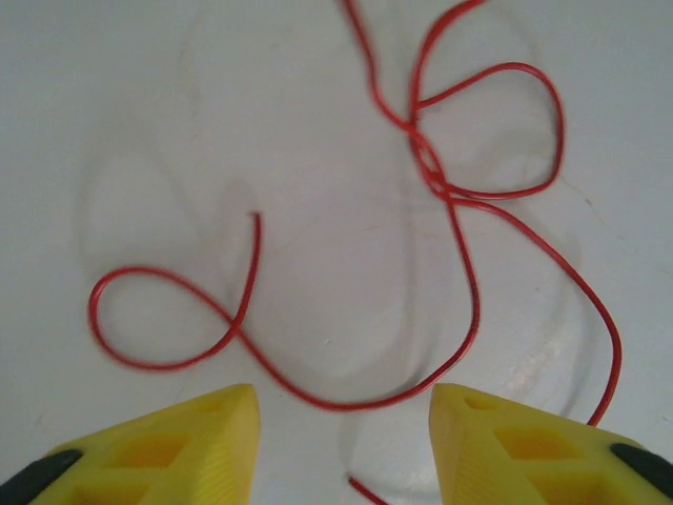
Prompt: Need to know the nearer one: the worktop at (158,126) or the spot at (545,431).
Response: the spot at (545,431)

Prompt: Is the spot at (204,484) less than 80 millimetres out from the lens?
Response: yes

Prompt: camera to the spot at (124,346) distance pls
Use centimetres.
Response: 16.1 centimetres

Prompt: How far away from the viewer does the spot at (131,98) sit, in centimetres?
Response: 17.7 centimetres

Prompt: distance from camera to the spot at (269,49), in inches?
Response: 7.4 inches

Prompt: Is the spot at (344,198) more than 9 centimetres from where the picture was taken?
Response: yes

